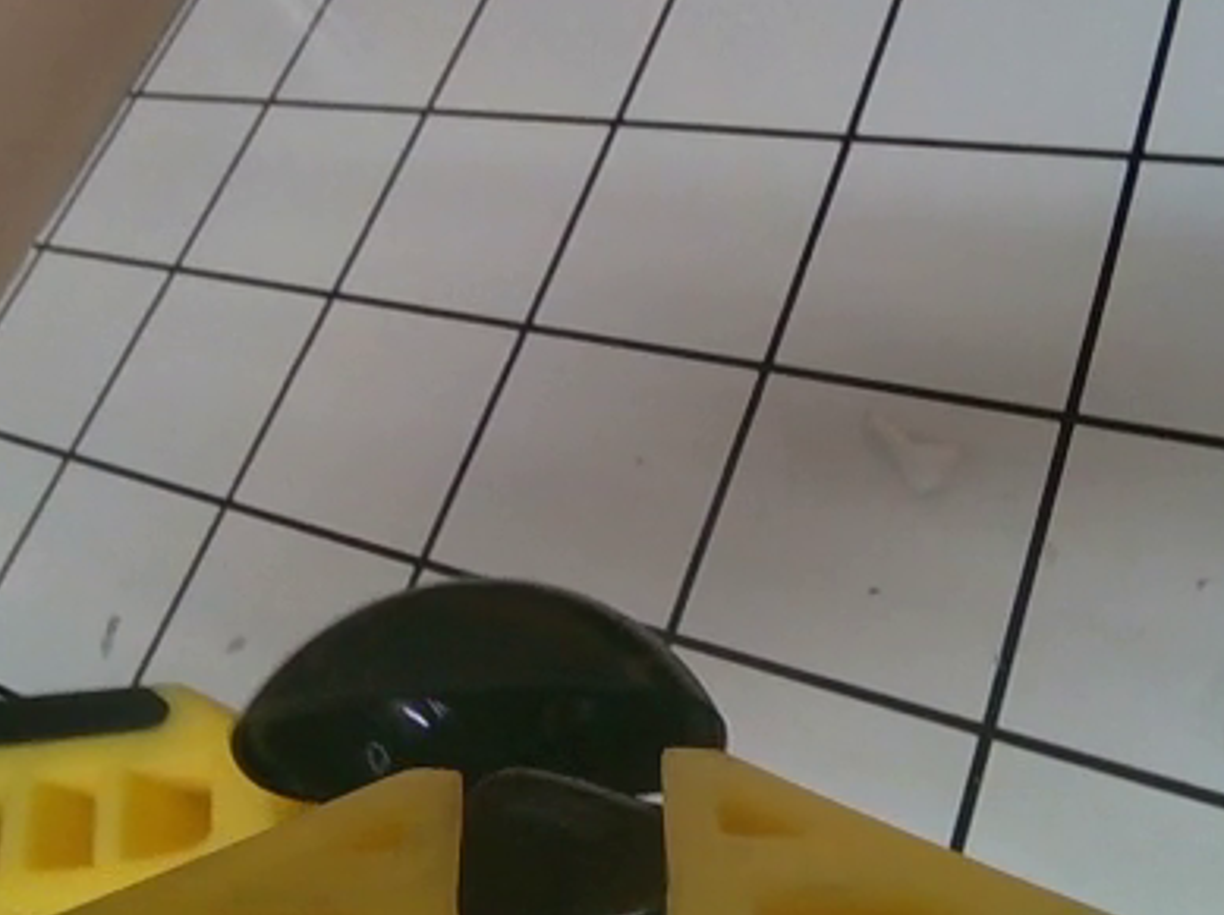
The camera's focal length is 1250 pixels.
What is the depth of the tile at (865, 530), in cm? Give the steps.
Physical span ≈ 9.2 cm
Edges: (731, 493), (1016, 572)
Span in pixels = sqrt((1016 - 731)^2 + (572 - 493)^2) = 296 px
Depth = focal length * physical span / span in pixels = 1250 * 9.2 / 296 = 38.9 cm
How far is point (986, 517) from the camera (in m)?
0.38
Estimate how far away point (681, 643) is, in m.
0.40
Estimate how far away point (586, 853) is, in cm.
9.5
